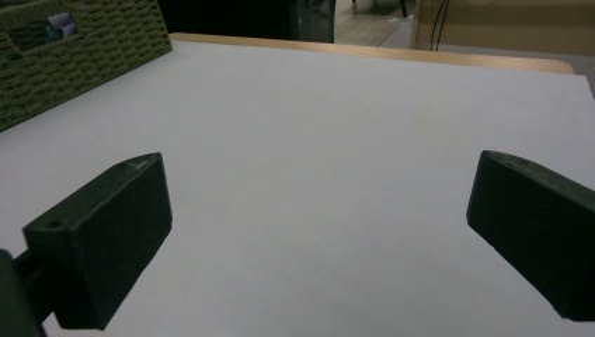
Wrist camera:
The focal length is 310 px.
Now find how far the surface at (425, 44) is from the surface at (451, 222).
Somewhere around 1507 millimetres.
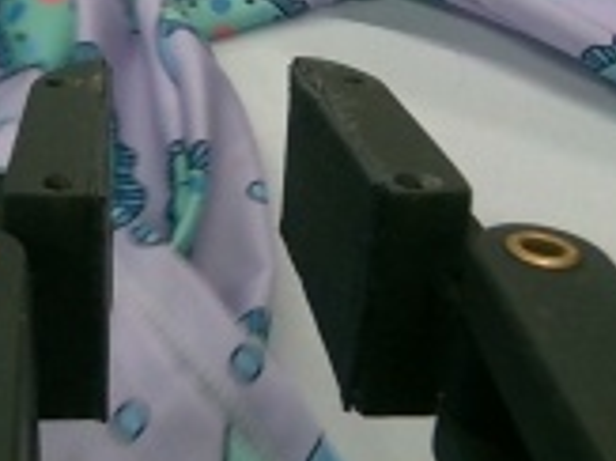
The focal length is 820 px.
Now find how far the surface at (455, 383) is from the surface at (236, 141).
Somewhere around 134 millimetres.
